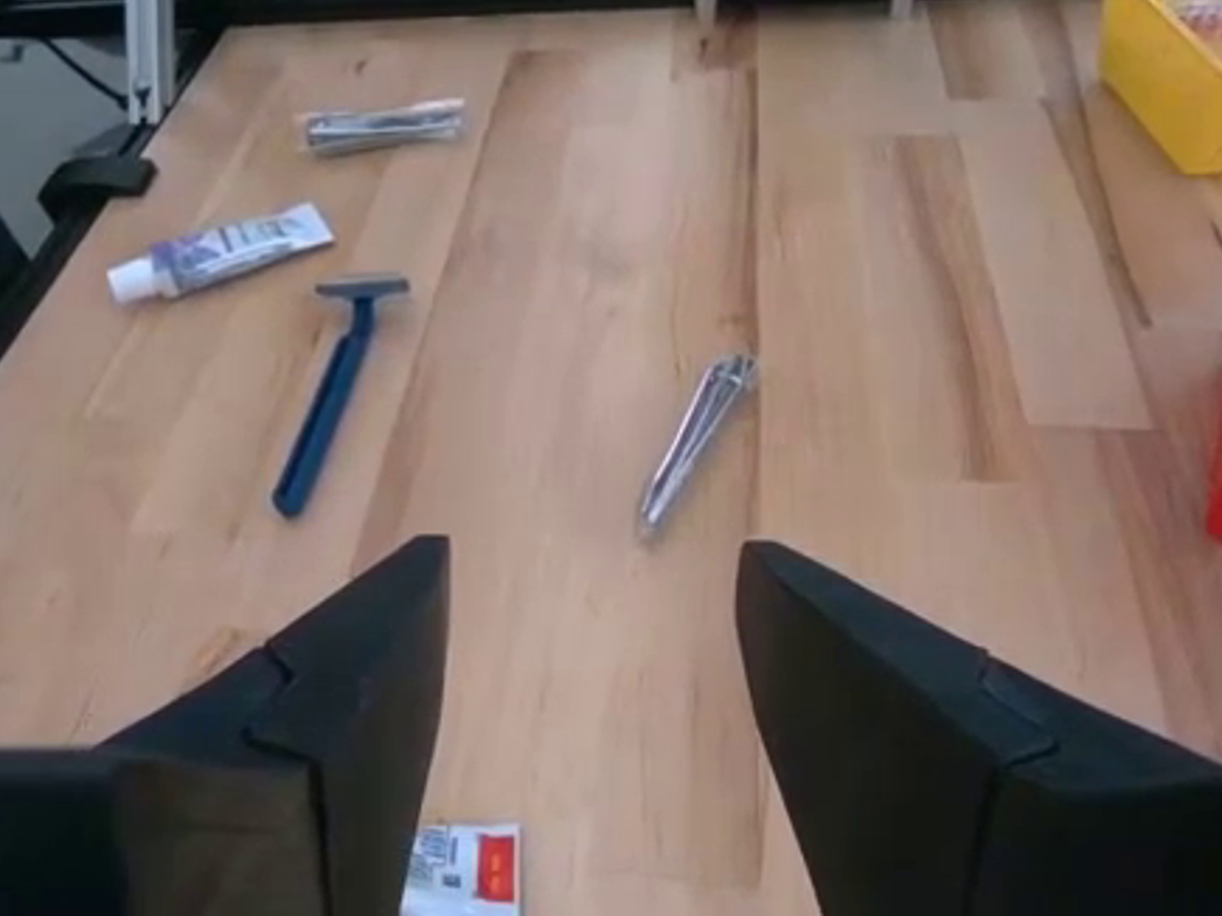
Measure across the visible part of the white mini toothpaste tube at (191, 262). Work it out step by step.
Real span ≈ 10.0 cm
Edges: (109, 285), (326, 227)
Apparent span = √((326 − 109)² + (285 − 227)²) = 225 px
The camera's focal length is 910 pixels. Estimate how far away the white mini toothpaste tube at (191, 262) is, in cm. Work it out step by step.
Distance = focal length × real span ÷ apparent span = 910 × 10.0 ÷ 225 = 40.4 cm
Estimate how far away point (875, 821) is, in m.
0.073
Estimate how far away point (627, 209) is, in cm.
42.2
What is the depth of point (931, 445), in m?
0.320
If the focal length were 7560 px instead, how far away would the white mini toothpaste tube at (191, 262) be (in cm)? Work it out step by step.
Distance = focal length × real span ÷ apparent span = 7560 × 10.0 ÷ 225 = 336.0 cm
